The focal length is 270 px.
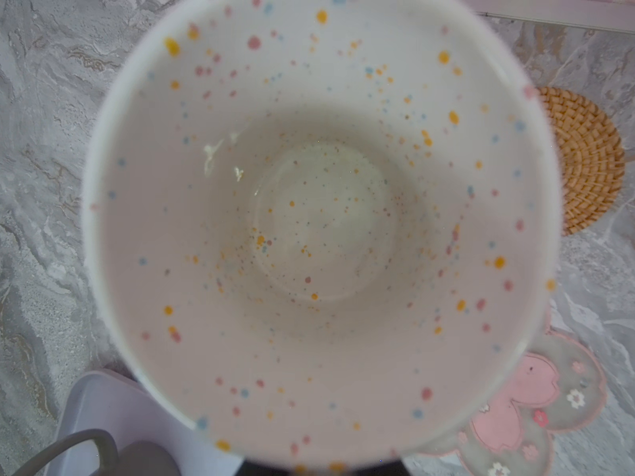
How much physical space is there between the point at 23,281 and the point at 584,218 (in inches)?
20.34

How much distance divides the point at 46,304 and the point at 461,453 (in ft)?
1.335

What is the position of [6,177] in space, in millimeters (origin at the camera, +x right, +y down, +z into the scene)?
(-342, -63, 299)

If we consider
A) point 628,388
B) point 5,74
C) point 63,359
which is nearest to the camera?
point 628,388

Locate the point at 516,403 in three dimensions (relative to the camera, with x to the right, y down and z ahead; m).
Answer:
(0.147, 0.113, 0.196)

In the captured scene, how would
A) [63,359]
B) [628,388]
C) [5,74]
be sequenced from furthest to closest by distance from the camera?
[5,74], [63,359], [628,388]

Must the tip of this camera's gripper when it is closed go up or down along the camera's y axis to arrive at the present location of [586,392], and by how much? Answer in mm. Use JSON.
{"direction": "down", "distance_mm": 54}

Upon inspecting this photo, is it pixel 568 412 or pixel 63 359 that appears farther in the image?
pixel 63 359

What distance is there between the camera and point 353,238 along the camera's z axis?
13.5 cm

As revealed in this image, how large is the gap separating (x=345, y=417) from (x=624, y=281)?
0.809 ft

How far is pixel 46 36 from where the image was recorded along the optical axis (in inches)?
11.68

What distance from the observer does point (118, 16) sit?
27.9 cm

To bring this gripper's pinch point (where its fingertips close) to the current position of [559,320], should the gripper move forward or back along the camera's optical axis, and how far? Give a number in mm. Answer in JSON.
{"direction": "forward", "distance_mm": 99}

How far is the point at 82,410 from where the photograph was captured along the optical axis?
26.8 cm

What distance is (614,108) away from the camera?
19.2 centimetres

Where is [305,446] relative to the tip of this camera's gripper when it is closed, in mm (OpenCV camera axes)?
(-3, -7, -38)

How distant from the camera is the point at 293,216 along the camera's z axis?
0.136 m

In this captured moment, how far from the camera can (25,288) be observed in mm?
290

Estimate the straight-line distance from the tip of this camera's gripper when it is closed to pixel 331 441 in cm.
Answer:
3.8

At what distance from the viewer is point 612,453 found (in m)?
0.186

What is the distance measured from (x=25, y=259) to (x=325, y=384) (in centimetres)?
37.9

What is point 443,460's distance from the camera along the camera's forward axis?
0.676 feet

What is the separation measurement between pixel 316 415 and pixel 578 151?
0.815ft

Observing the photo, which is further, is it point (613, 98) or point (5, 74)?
point (5, 74)

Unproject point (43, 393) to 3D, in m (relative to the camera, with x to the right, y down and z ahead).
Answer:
(-0.279, 0.148, 0.281)

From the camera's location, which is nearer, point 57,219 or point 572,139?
point 572,139

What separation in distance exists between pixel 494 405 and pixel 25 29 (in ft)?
1.899
